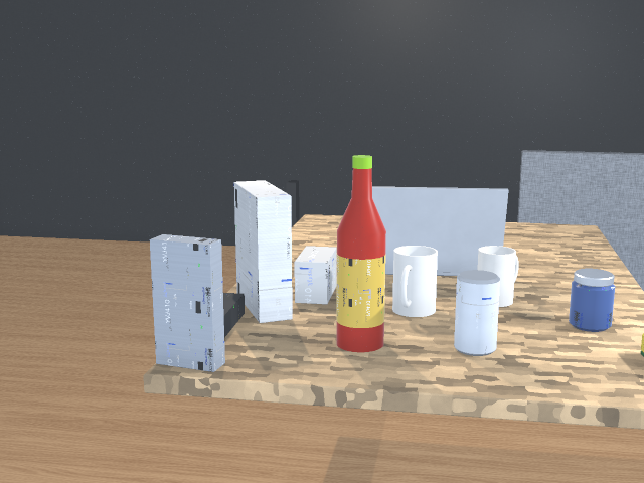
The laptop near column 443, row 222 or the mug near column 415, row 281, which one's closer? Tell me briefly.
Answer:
The mug is closer to the camera.
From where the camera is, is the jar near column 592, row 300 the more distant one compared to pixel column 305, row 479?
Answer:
no
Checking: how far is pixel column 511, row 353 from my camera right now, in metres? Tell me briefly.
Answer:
1.22 m from the camera.
